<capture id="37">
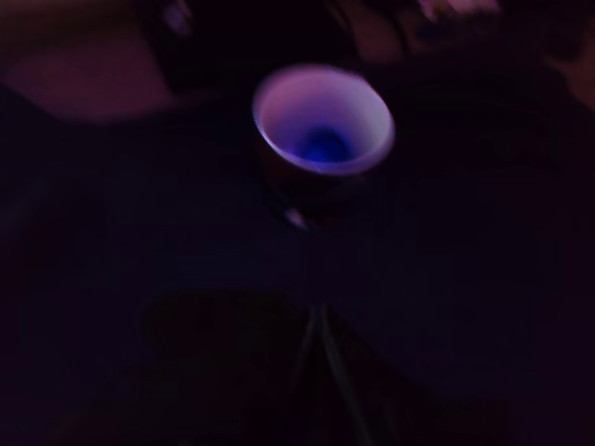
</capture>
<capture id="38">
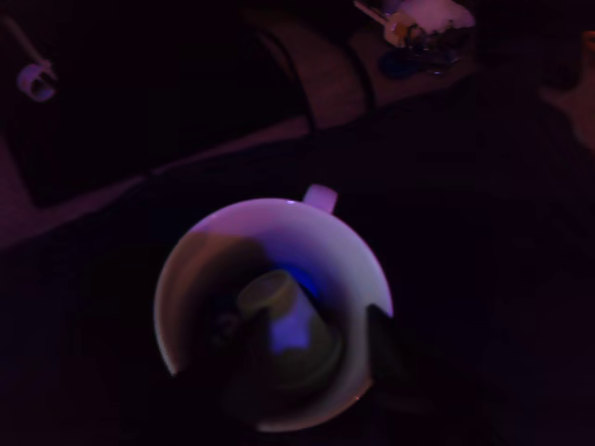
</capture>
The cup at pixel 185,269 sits 15 cm from the camera.
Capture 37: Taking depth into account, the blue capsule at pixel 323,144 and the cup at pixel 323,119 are 2 cm apart.
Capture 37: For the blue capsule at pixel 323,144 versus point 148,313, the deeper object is the blue capsule at pixel 323,144.
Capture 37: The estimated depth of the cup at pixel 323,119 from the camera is 29 cm.
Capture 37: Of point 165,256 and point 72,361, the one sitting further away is point 165,256.
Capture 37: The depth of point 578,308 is 29 cm.
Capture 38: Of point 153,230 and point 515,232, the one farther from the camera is point 515,232.
